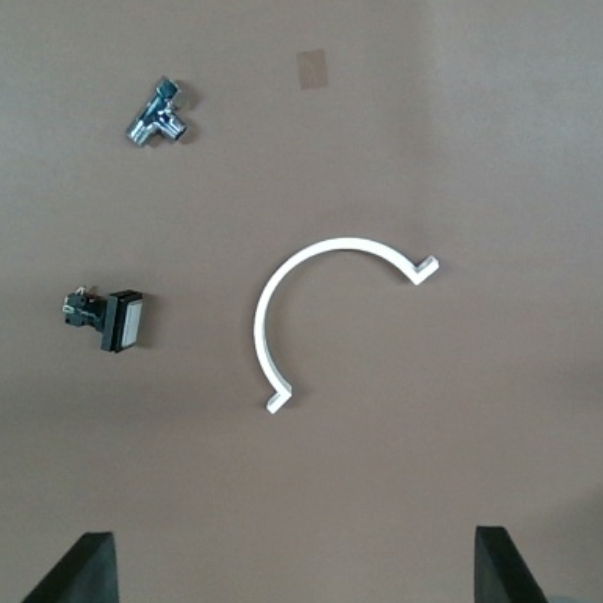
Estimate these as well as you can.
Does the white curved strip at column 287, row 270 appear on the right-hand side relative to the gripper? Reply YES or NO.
NO

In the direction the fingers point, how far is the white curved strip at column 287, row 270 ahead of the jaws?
370 mm

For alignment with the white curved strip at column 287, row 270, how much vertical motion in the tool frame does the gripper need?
66 mm up

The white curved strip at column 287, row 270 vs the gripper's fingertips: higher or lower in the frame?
higher

